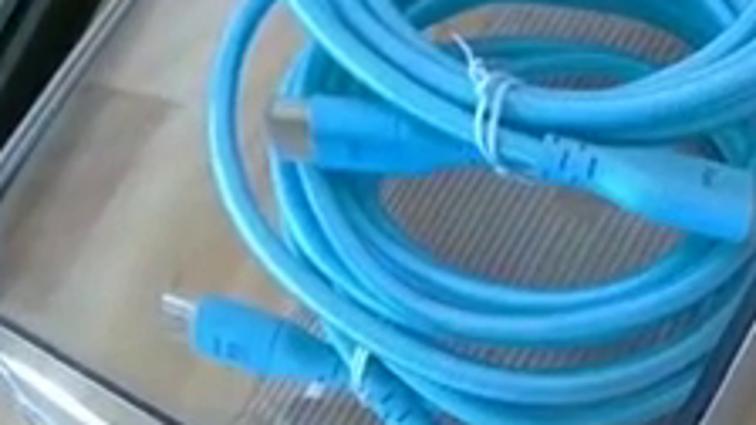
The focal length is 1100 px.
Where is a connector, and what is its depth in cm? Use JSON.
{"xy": [345, 133], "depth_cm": 24.6}
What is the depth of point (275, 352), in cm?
27.4
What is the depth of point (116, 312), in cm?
33.4
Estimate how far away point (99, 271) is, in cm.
34.2
